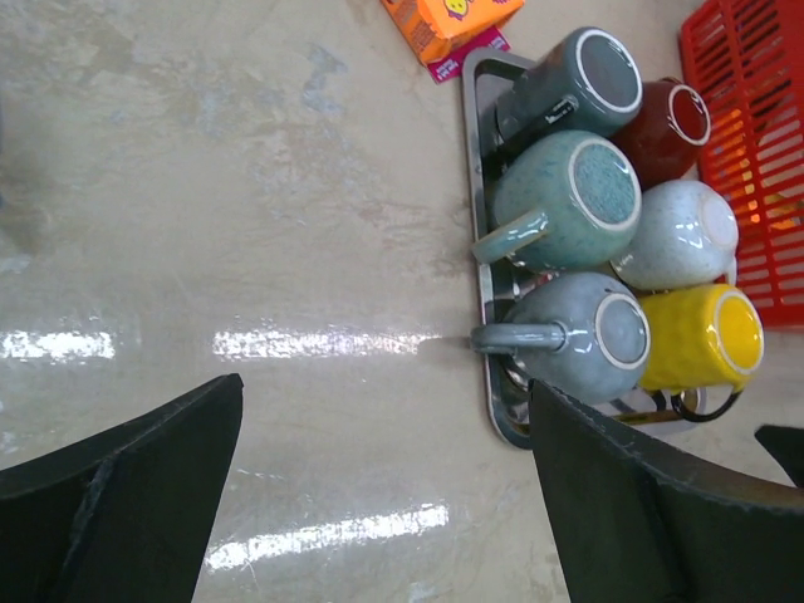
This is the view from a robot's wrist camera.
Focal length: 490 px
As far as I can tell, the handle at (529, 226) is 34.1 centimetres from the camera.
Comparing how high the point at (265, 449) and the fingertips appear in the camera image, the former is lower.
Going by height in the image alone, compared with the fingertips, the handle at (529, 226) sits higher.
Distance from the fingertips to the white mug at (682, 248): 34.6 centimetres.
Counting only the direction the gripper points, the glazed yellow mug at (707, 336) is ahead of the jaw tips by 15.2 centimetres.
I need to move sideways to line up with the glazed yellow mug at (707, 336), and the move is 24.1 centimetres right.
